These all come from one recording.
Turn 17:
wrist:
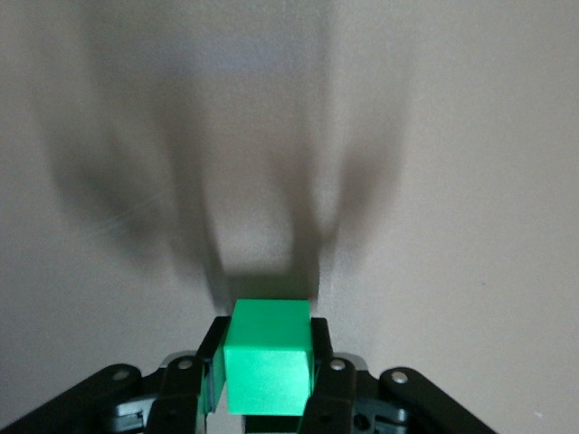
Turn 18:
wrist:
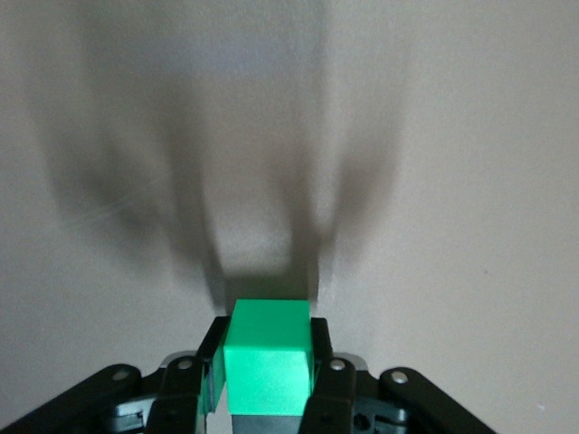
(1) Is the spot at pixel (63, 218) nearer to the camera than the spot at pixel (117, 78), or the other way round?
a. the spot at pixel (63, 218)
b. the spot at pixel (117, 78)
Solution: b
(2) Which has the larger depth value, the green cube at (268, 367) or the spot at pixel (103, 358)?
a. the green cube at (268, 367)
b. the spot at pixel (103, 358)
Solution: b
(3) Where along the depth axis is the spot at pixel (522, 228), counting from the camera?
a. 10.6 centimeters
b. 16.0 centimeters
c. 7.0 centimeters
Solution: b
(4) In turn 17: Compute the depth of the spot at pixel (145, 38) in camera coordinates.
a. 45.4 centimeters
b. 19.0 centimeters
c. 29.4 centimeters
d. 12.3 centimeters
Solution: d
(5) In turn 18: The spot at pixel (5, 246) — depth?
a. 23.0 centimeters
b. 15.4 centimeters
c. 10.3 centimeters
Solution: b
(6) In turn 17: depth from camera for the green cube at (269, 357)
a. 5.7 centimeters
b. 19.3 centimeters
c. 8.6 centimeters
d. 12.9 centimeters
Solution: d
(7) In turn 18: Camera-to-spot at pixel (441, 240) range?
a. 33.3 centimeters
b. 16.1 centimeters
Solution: b
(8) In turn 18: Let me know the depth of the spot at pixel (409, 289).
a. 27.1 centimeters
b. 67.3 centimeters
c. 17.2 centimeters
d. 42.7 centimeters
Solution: c
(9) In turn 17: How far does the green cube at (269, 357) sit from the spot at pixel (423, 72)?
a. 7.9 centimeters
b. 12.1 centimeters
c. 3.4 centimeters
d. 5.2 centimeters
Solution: b
